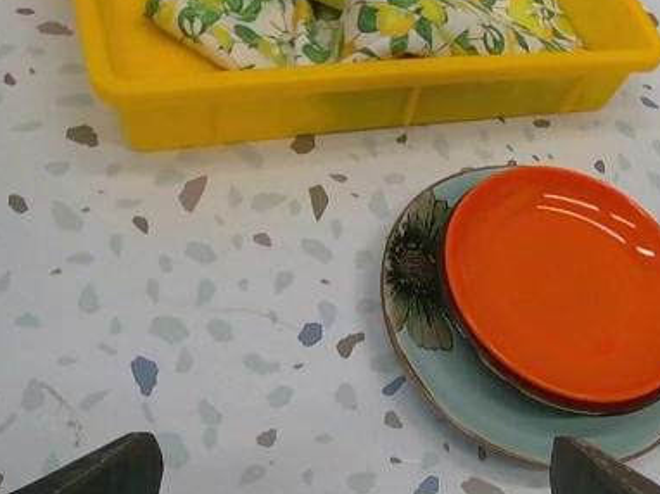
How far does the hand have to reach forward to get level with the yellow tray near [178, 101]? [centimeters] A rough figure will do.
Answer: Around 25 centimeters forward.
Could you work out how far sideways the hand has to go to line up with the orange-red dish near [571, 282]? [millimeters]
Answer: I'd say 113 millimeters to the right.
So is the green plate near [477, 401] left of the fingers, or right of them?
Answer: Right, that's it.
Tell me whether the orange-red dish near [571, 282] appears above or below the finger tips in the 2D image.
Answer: In the 2D image, the orange-red dish near [571, 282] is above the finger tips.
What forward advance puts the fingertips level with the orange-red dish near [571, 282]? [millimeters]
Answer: 202 millimeters ahead.
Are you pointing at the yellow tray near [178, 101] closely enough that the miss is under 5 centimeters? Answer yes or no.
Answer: No.
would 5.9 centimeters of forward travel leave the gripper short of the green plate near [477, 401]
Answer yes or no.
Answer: Yes.
